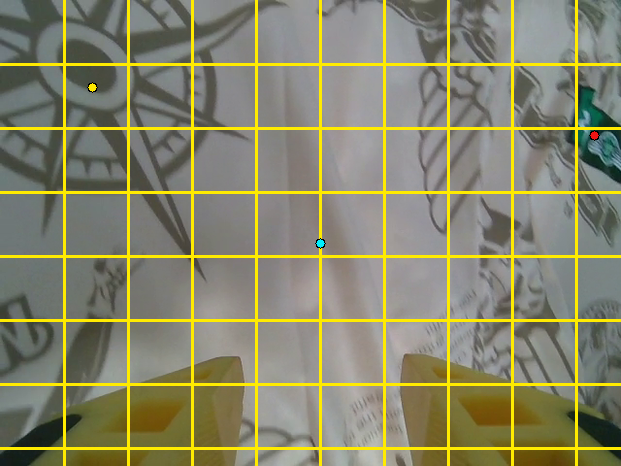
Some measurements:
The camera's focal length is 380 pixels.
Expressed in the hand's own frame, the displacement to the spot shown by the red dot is 166 mm right, 27 mm up and 165 mm forward.
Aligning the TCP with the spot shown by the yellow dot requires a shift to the left.
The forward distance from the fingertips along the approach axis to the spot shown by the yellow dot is 46 mm.
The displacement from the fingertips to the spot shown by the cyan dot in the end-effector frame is 0 mm right, 7 mm up and 57 mm forward.
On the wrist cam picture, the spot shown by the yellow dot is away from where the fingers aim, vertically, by 63 mm up.
